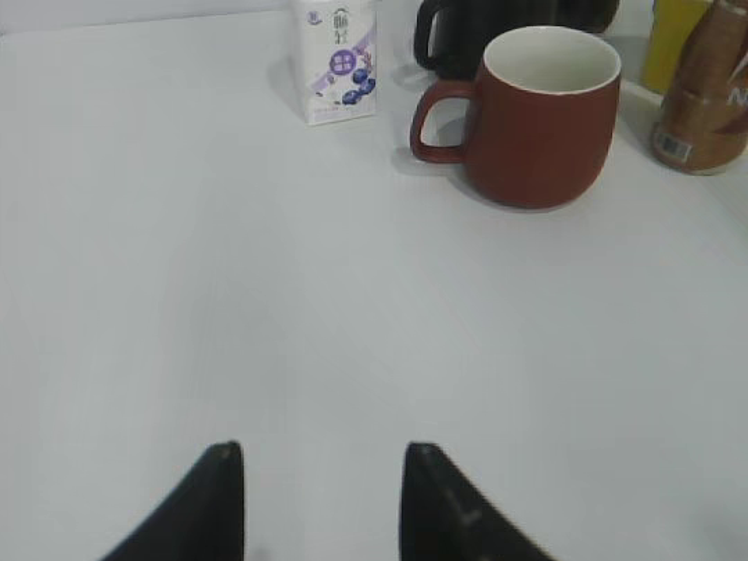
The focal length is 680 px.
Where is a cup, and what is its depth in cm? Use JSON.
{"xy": [540, 123], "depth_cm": 38.8}
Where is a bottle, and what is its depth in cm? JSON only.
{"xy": [700, 135], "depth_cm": 42.3}
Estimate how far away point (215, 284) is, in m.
0.402
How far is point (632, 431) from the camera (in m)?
0.320
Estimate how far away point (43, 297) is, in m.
0.403
